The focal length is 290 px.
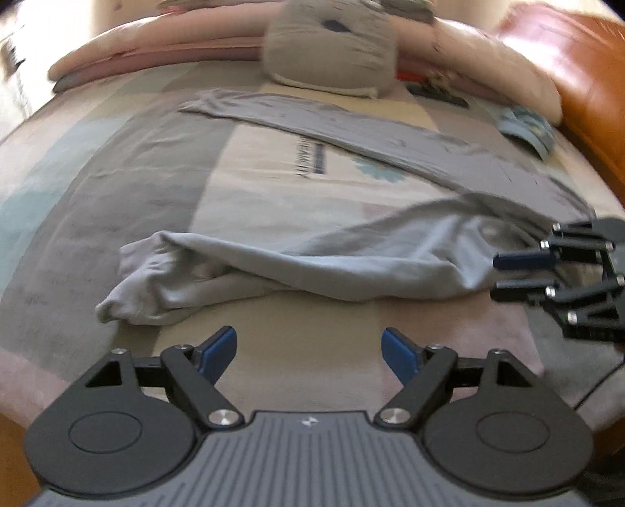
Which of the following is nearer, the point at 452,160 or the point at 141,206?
the point at 141,206

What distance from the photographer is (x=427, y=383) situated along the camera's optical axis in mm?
76

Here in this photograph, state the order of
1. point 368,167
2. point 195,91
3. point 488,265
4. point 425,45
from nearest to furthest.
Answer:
1. point 488,265
2. point 368,167
3. point 195,91
4. point 425,45

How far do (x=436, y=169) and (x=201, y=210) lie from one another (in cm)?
31.2

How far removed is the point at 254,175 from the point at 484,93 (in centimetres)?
84.4

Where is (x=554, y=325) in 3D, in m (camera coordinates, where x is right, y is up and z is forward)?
(0.264, -0.066, 0.225)

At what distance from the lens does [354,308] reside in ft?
0.749

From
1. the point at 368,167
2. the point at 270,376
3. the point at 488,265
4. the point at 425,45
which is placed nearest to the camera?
the point at 270,376

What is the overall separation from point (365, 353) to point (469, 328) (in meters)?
0.099

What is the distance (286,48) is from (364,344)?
23.22 inches

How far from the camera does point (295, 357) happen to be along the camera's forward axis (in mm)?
201

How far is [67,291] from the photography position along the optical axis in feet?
0.684

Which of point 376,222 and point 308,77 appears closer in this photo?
point 376,222

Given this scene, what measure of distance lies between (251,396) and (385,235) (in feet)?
0.630

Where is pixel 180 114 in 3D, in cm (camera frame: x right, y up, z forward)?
(-22.5, 25.9, 42.3)

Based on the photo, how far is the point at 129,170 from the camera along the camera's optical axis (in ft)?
1.049

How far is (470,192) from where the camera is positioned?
0.311 m

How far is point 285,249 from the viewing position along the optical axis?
0.258 meters

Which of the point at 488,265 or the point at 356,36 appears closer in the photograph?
the point at 488,265

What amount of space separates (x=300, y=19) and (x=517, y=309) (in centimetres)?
69.9

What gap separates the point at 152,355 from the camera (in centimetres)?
18.9

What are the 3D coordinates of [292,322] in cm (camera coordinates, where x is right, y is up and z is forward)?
(-1.3, -4.5, 21.7)

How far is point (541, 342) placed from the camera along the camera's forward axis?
0.213m
